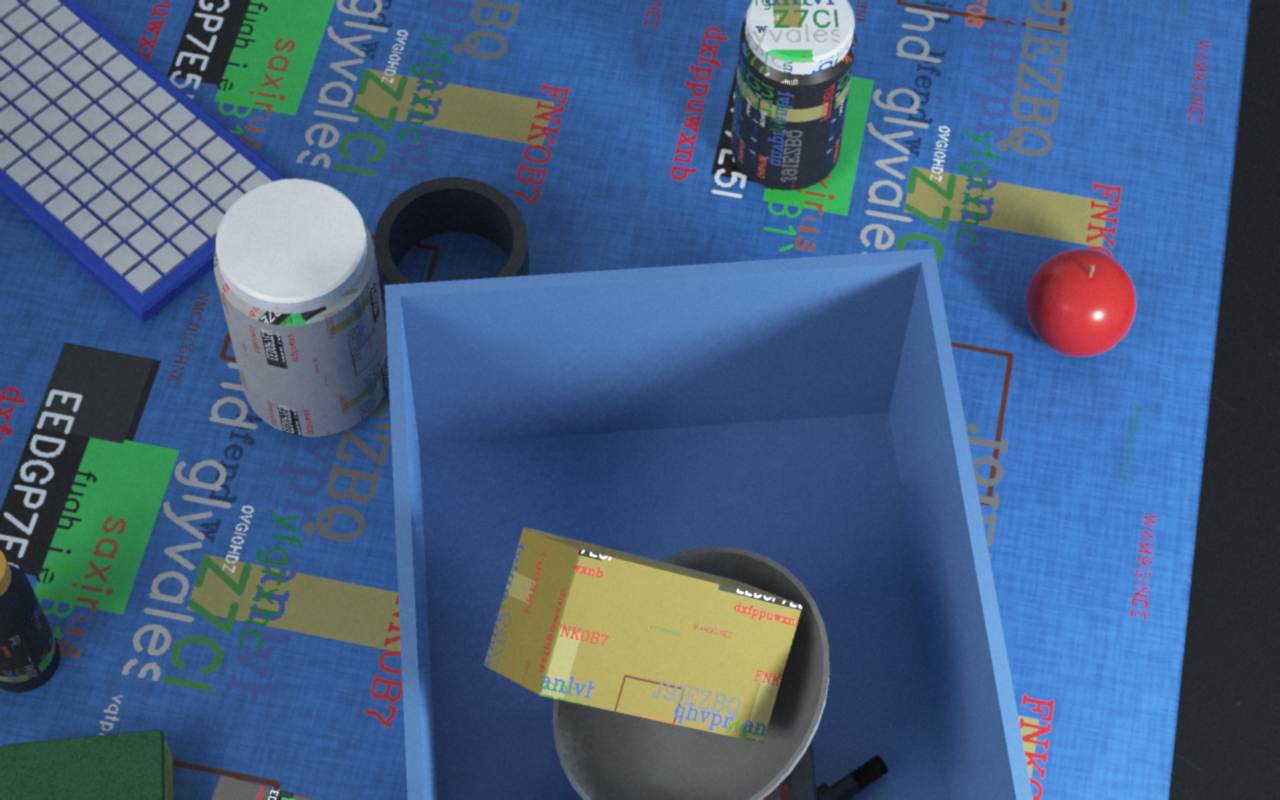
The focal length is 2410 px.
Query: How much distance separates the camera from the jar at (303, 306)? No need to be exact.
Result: Depth: 1.3 m.
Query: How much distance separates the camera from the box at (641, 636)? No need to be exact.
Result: Depth: 1.2 m.
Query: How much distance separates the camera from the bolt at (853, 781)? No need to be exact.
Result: Depth: 1.3 m.
